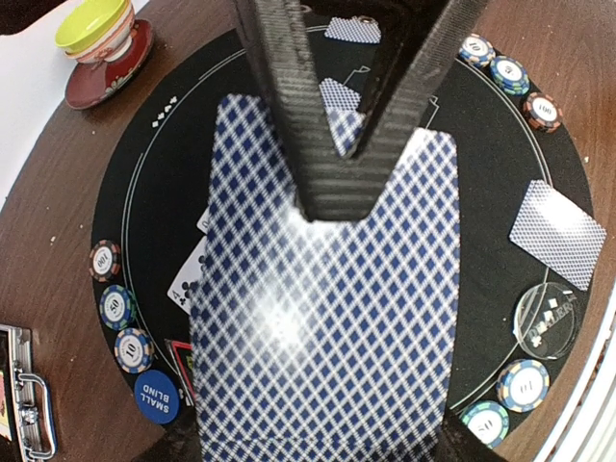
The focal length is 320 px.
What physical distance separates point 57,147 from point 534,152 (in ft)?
1.82

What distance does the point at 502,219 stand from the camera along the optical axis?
0.746ft

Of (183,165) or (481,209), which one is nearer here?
(481,209)

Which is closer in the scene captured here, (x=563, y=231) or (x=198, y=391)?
(x=198, y=391)

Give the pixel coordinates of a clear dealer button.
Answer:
[546,313]

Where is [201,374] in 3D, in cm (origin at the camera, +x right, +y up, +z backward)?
(-2.7, -3.1, -6.8)

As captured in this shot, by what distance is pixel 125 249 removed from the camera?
27.1 centimetres

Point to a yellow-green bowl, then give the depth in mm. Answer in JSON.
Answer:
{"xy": [91, 21], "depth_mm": 304}

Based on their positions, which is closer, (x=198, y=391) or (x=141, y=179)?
(x=198, y=391)

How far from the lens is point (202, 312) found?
0.227ft

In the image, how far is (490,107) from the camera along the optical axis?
9.85 inches

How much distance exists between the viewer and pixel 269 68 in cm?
5.7

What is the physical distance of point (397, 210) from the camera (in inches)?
2.90

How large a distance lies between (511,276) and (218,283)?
22.7 centimetres

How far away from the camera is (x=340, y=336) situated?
70 millimetres

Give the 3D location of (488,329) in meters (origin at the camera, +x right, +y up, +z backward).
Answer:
(0.128, -0.066, -0.211)

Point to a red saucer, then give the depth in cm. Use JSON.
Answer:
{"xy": [115, 72], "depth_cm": 33.7}

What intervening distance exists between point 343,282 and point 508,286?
0.20 meters

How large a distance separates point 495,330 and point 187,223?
26.4cm

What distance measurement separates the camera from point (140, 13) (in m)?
0.37
